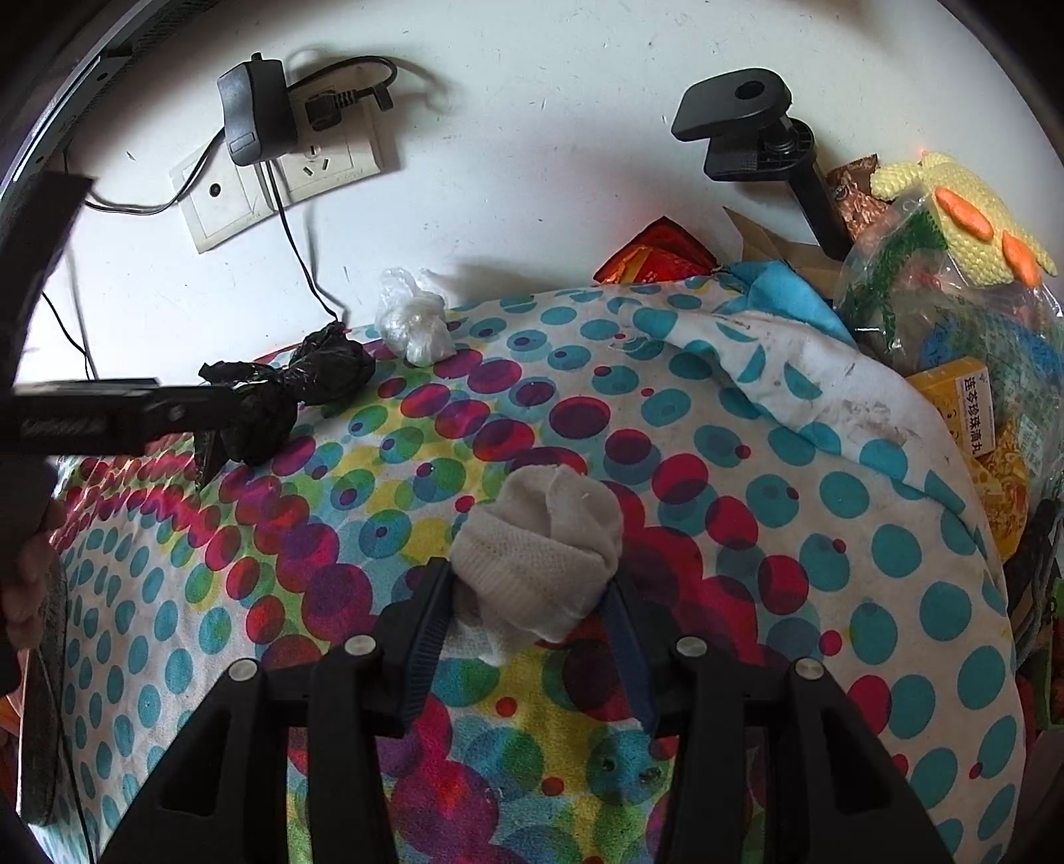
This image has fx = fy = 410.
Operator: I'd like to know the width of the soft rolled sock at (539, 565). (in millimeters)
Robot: Probably around 42 mm.
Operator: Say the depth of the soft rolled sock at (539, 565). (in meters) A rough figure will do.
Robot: 0.10 m, roughly.
